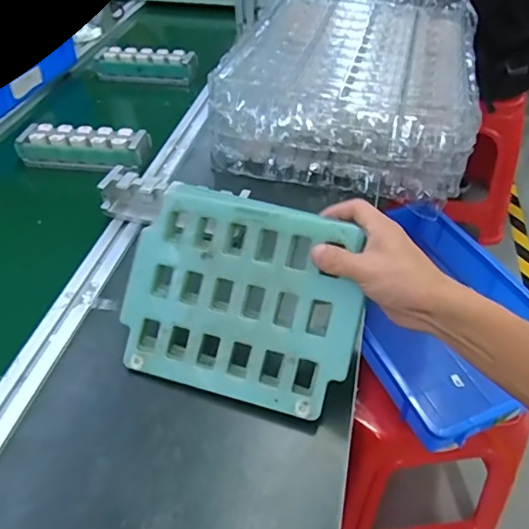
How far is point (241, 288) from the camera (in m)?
0.489
